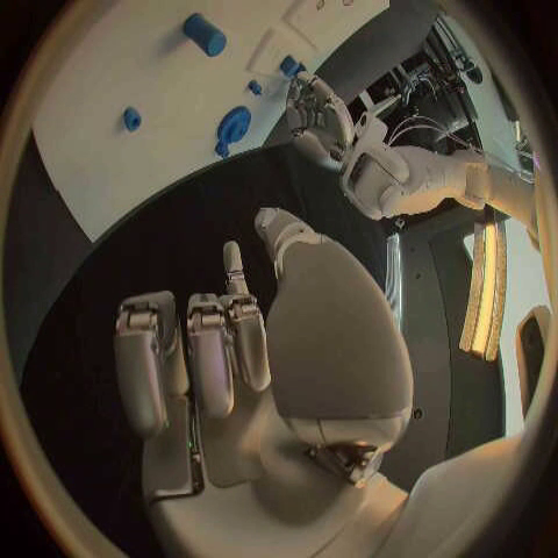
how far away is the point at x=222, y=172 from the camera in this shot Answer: Somewhere near 27.5cm.
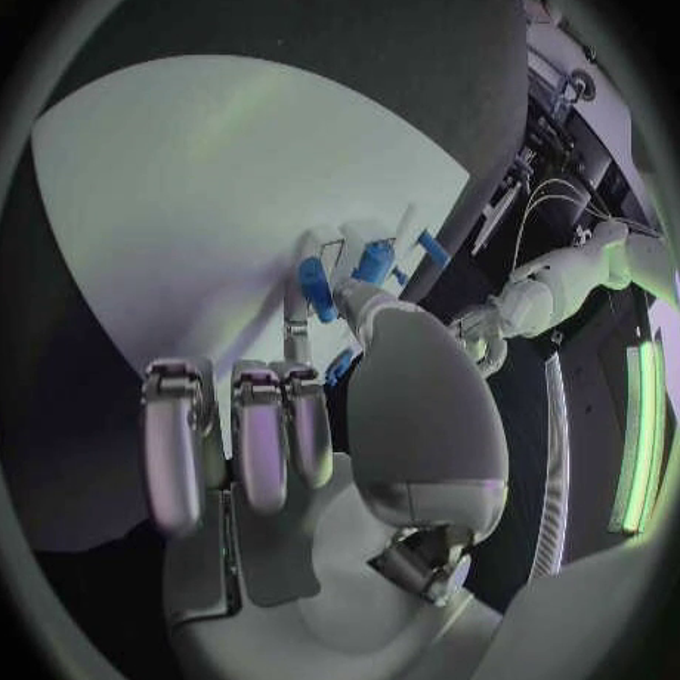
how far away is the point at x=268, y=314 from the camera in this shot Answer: Somewhere near 13.3cm.
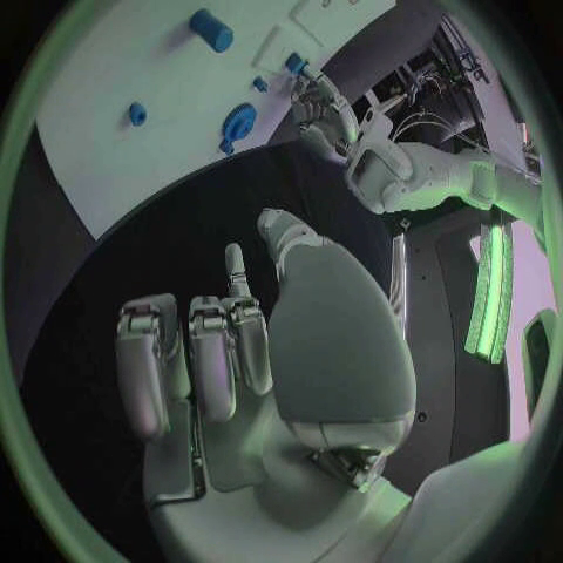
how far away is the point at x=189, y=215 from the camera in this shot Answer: Somewhere near 22.8cm.
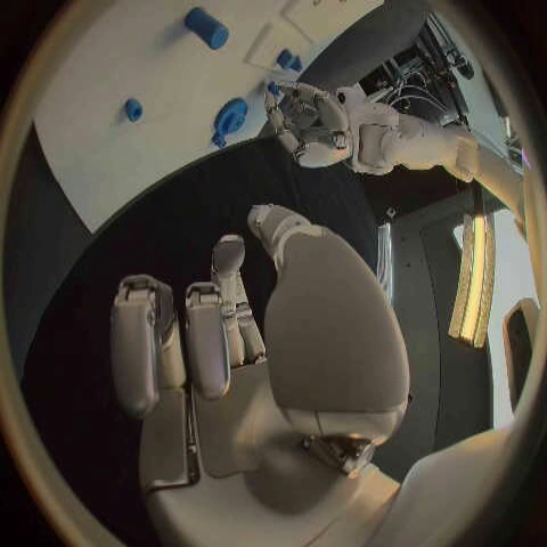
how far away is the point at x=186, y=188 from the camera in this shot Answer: Somewhere near 22.8cm.
